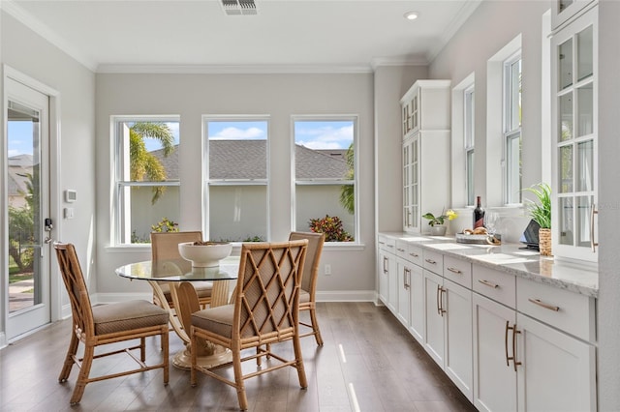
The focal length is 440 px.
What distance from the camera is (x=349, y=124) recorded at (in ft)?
17.5

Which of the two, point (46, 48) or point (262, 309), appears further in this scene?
point (46, 48)

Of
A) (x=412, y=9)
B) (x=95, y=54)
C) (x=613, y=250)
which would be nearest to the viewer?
(x=613, y=250)

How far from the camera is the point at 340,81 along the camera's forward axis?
5.24 meters

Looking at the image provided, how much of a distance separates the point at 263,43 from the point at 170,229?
7.96ft

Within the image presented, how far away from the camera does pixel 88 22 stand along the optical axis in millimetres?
3955

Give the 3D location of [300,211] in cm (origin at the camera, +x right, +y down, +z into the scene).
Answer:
(-11, 6, 531)

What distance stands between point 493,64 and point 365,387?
102 inches

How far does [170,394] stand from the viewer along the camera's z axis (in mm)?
2596

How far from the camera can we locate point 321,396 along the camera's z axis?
257 cm

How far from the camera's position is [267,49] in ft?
15.3

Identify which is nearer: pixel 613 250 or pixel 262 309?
pixel 613 250

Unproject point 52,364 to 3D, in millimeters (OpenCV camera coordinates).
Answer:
(-1849, 1139, 3145)

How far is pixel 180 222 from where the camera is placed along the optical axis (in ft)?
17.0

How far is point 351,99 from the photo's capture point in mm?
5242

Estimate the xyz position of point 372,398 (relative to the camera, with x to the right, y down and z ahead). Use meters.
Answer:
(0.36, 1.12, 2.53)

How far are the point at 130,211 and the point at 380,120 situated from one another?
3182 mm

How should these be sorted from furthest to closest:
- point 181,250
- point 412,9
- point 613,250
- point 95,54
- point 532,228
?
point 95,54 → point 412,9 → point 181,250 → point 532,228 → point 613,250

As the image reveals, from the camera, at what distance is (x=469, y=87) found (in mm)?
4062

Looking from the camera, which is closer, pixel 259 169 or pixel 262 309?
pixel 262 309

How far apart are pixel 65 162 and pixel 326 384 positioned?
3504 mm

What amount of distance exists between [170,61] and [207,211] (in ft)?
5.83

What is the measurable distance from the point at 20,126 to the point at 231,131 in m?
2.15
